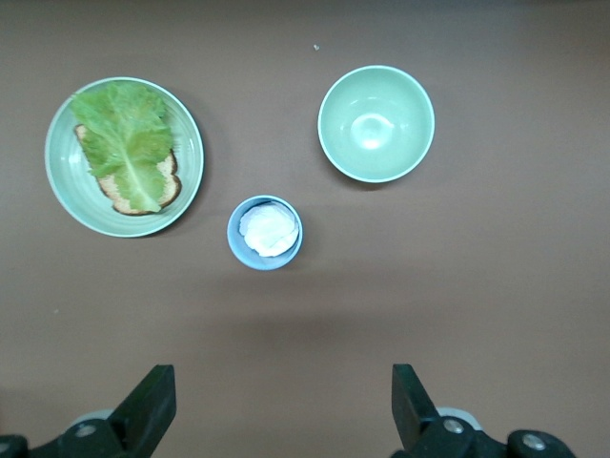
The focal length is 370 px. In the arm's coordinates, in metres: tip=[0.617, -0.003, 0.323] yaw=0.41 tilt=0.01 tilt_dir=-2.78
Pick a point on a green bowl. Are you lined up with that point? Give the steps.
Green bowl: pixel (376, 119)
Spot straight below the gripper: (304, 258)
Gap right in the image ≈ 0.094 m
Gap up in the image ≈ 0.177 m
Image right, in the arm's axes = (cos(yaw), sin(yaw)) = (cos(0.41), sin(0.41)) = (0.917, 0.399)
Image up, in the arm's axes = (-sin(yaw), cos(yaw)) = (-0.399, 0.917)
Move = gap right * image right + gap up * image up = 0.094 * (0.917, 0.399) + 0.177 * (-0.399, 0.917) = (0.016, 0.200) m
Goal = tip + move = (0.617, -0.003) + (0.016, 0.200) = (0.633, 0.197) m
Distance to move = sqrt(0.016^2 + 0.200^2) = 0.201 m
Lined up (within 0.02 m)? 0.201 >= 0.02, so no
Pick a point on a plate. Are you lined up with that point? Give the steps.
Plate: pixel (77, 191)
Spot straight below the gripper: (304, 258)
Gap right in the image ≈ -0.291 m
Gap up in the image ≈ 0.094 m
Image right, in the arm's axes = (cos(yaw), sin(yaw)) = (cos(0.41), sin(0.41)) = (0.917, 0.399)
Image up, in the arm's axes = (-sin(yaw), cos(yaw)) = (-0.399, 0.917)
Move = gap right * image right + gap up * image up = -0.291 * (0.917, 0.399) + 0.094 * (-0.399, 0.917) = (-0.304, -0.030) m
Goal = tip + move = (0.617, -0.003) + (-0.304, -0.030) = (0.313, -0.033) m
Distance to move = sqrt((-0.304)^2 + (-0.030)^2) = 0.305 m
Lined up (within 0.02 m)? 0.305 >= 0.02, so no
